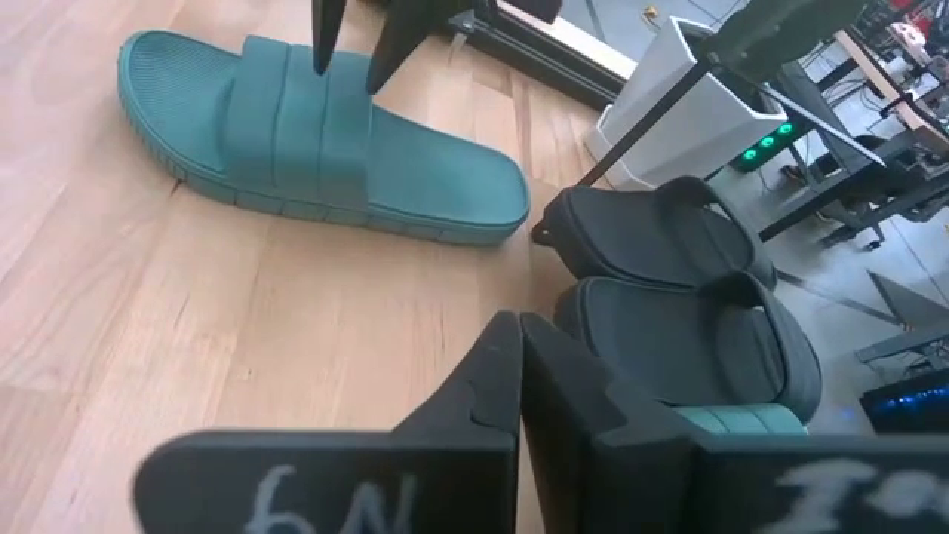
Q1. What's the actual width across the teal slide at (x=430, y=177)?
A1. roughly 10.2 centimetres

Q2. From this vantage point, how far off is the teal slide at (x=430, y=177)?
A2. Somewhere near 32.6 centimetres.

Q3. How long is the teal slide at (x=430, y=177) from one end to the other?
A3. Roughly 25.0 centimetres at its longest.

